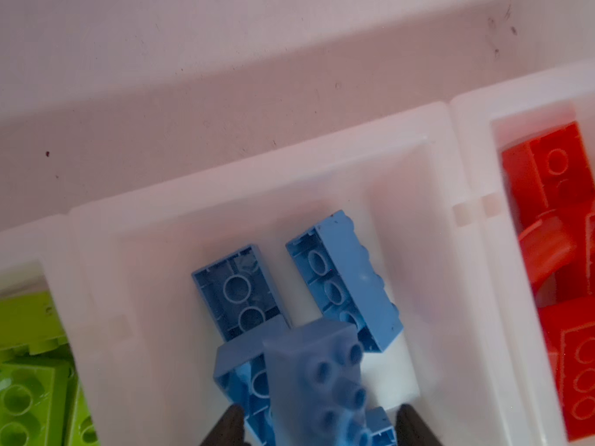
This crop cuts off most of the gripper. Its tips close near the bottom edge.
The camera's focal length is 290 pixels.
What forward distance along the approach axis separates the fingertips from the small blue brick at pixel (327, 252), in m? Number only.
0.061
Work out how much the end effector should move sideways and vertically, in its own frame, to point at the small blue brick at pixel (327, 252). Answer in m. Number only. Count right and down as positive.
(0.005, -0.029)
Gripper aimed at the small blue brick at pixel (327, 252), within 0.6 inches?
no
